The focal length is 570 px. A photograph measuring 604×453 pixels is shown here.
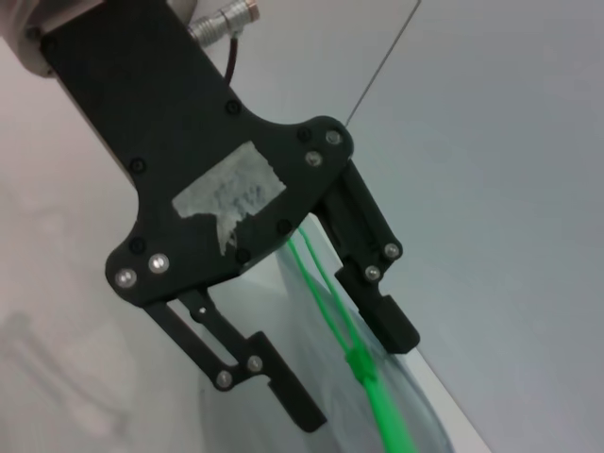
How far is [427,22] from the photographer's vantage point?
1.588 ft

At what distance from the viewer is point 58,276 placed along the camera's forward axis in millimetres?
344

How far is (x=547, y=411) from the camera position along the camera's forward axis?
0.40 metres

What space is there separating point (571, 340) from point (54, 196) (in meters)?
0.36

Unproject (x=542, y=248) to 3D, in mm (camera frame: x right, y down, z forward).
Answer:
(165, 15, 406)

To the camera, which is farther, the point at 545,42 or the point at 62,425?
the point at 545,42

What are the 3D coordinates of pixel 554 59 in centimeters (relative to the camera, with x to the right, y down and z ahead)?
(16.9, -11.6, 39.7)

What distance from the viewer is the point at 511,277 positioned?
425 millimetres

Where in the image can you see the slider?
[361,363]

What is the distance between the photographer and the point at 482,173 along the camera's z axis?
17.49 inches

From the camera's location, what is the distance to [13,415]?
26.6 centimetres

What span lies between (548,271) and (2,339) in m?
0.34

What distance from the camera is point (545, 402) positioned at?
0.40 m

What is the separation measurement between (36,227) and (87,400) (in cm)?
12.9

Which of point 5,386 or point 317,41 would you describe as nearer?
point 5,386

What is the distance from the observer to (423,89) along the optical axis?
0.49 meters

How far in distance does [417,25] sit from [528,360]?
0.945ft

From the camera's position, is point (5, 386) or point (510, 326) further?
point (510, 326)
